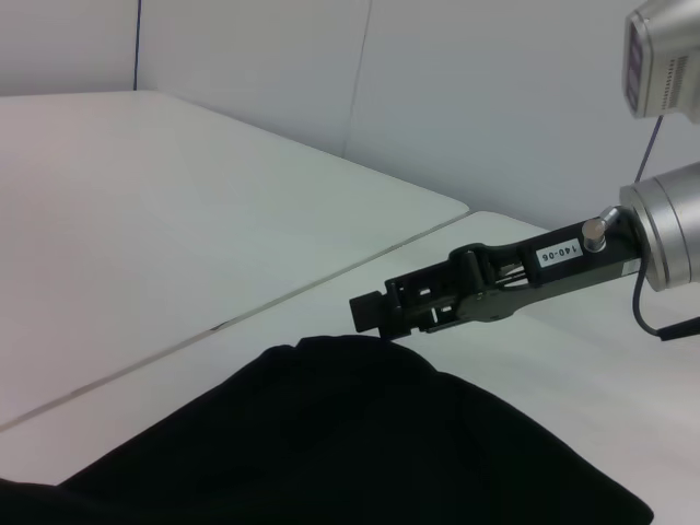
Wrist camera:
Pixel (340,253) — depth? Measure in inches.
24.8
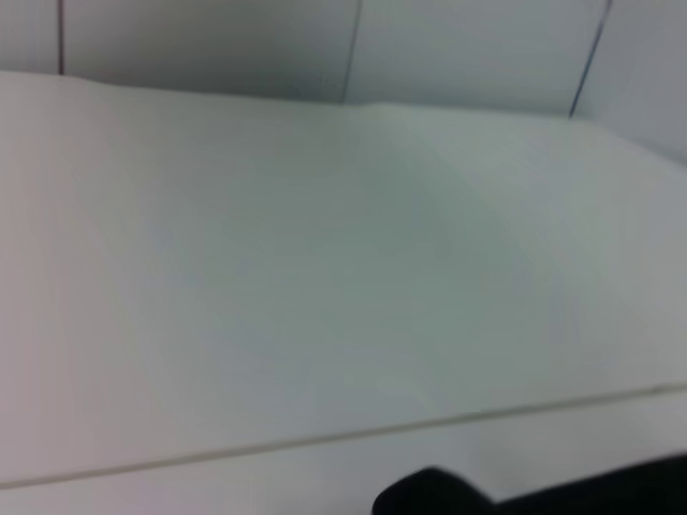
Pixel (148,23) — depth? Measure in inches.
32.0
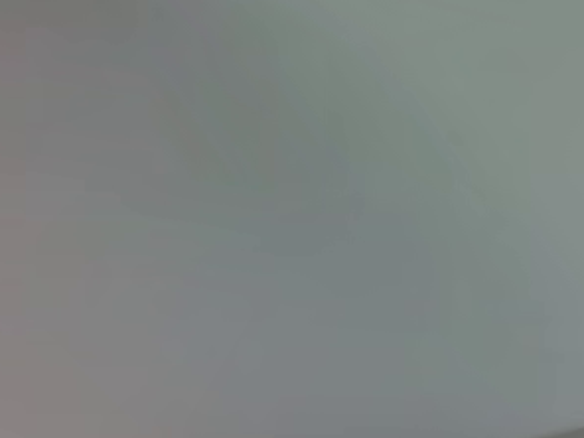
Pixel (85,216) — depth? Measure in inches.
18.1
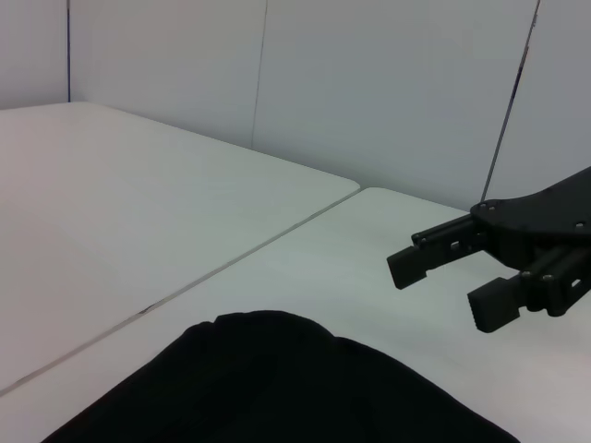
Pixel (401,101) — depth? Measure in inches.
32.4
